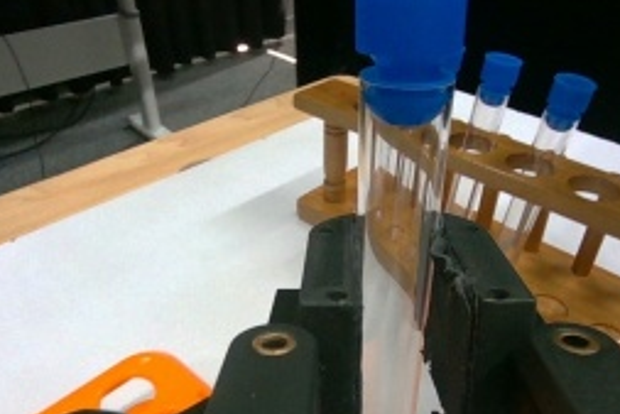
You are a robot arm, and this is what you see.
Because of the blue-capped test tube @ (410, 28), which side of the frame is the safe lane, left or right?

left

To decrease the gap between the blue-capped test tube and the blue cap @ (572, 89) by moving only the blue-capped test tube, do I sweep it left or right in the image?

right

Gust hitting the blue cap @ (572, 89) on its outward-facing side: would it move left or right in the photo?

left

If pixel size alone were used to judge real size, would that method underestimate or overestimate the blue cap @ (572, 89) relative to the blue-capped test tube?

underestimate

